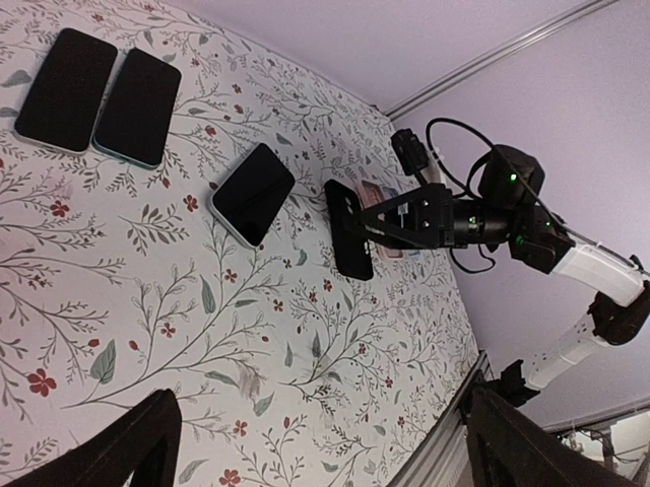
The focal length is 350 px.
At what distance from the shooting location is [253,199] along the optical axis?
36.9 centimetres

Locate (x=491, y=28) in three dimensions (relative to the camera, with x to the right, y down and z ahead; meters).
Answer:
(0.421, -0.524, 0.684)

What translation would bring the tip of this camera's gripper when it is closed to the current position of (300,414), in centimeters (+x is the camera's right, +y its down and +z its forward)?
(-2.2, 12.2, 22.0)

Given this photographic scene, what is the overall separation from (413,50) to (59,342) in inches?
32.89

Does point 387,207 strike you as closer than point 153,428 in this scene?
No

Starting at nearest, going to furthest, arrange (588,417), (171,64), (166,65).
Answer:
(166,65) → (171,64) → (588,417)

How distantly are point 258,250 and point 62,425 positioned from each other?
0.252 meters

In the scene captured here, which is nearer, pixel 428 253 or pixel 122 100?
pixel 122 100

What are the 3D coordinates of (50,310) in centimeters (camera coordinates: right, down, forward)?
(-18.3, 4.8, 18.1)

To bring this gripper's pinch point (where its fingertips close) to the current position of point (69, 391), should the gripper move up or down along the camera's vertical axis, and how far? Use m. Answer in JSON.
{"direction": "down", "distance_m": 0.048}

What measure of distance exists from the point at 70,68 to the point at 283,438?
1.310 ft

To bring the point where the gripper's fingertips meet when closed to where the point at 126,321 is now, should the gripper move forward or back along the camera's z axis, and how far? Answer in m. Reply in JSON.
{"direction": "forward", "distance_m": 0.131}

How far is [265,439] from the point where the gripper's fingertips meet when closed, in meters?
0.225

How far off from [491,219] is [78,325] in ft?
1.391

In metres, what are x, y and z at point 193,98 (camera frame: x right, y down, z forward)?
(-0.150, -0.164, 0.364)

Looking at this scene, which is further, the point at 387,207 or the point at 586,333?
the point at 586,333

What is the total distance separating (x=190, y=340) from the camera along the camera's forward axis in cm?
26.0

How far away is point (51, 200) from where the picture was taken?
0.672ft

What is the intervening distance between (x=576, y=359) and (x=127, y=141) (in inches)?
28.53

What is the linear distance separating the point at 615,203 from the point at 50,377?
103.2 centimetres

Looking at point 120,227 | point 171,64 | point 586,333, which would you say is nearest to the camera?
point 120,227

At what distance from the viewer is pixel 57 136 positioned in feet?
0.703

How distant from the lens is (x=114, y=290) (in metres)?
0.225

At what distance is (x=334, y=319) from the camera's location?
1.356 feet

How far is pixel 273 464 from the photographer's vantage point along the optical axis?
26.5cm

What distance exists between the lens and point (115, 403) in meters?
0.191

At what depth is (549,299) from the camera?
0.744m
